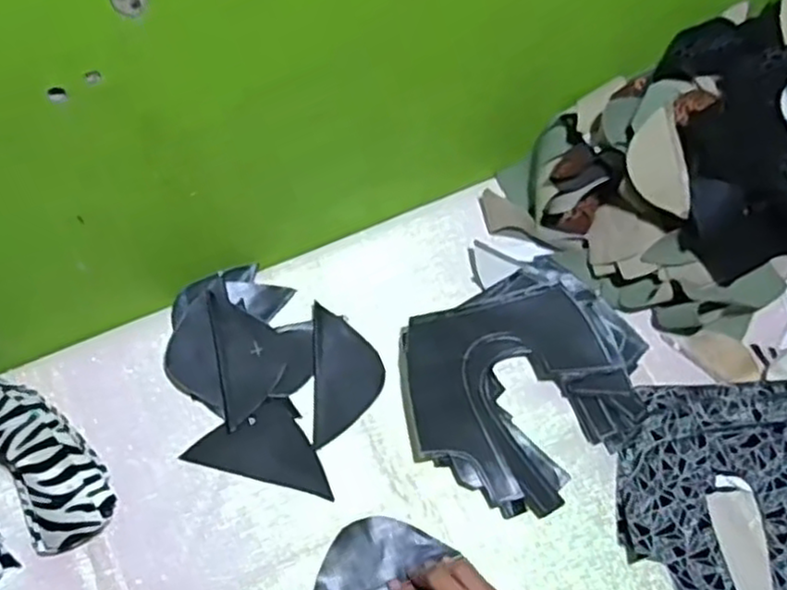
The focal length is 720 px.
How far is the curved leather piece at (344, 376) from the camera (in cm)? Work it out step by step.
Edges: (317, 303), (316, 450)
Physical size ≈ 13.9 cm
Size in pixels = sqrt((317 - 316)^2 + (450 - 303)^2) = 147 px
Depth = focal length * physical size / size in pixels = 720 * 13.9 / 147 = 68.1 cm
